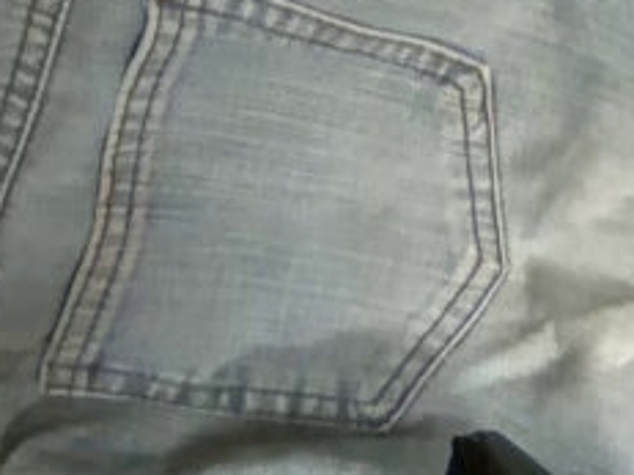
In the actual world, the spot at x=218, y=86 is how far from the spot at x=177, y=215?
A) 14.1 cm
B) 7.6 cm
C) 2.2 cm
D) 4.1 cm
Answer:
D) 4.1 cm
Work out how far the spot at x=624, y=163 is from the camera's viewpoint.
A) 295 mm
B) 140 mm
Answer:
A) 295 mm
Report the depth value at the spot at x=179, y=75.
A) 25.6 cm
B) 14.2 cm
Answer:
A) 25.6 cm
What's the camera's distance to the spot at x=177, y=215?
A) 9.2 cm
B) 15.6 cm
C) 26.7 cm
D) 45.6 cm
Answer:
C) 26.7 cm
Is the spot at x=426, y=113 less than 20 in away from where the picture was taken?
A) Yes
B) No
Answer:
A) Yes
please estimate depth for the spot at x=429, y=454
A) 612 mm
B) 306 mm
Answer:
B) 306 mm
